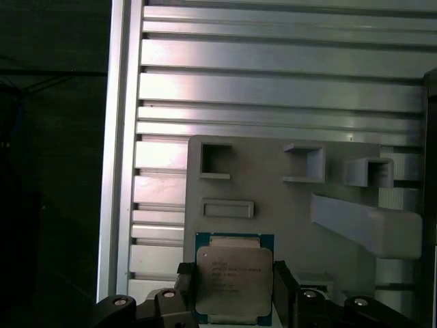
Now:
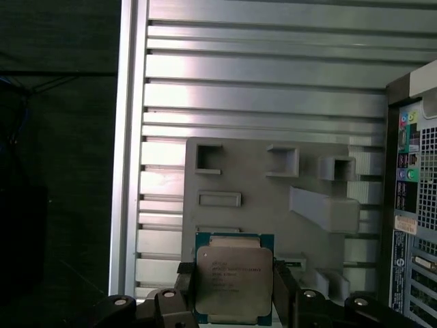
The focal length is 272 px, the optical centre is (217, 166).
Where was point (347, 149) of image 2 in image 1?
[378, 149]
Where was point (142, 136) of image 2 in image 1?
[136, 134]
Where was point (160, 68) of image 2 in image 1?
[158, 55]
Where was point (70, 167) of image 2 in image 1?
[65, 171]
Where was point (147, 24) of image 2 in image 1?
[143, 4]
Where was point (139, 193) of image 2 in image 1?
[133, 201]
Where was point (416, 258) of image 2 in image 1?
out of view
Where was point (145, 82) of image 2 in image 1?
[140, 71]
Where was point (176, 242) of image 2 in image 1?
[176, 260]
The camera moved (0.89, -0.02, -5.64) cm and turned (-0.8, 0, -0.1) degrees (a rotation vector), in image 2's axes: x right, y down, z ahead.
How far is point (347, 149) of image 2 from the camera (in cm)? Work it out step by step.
In image 1: (378, 149)
Lens distortion: small
Corrected for the turn = (378, 149) rotated by (0.8, 0, 0.1) degrees = (378, 145)
Disparity in x = 378 - 347 = 31 px
Pixels from centre = 378 - 217 = 161 px
Depth = (focal length * move right - pixels from centre * move ahead) / disparity = (272 * 0.89 - 161 * (-5.64)) / 31 = (242.08 - (-908.04)) / 31 = 1150.12 / 31 = 37.1 cm
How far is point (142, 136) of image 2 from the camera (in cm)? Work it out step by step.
In image 1: (136, 134)
Lens distortion: small
Corrected for the turn = (136, 134) rotated by (0.8, 0, 0.1) degrees = (136, 130)
Disparity in x = 136 - 142 = -6 px, too small to triangulate
Estimated depth: about 37.2 cm
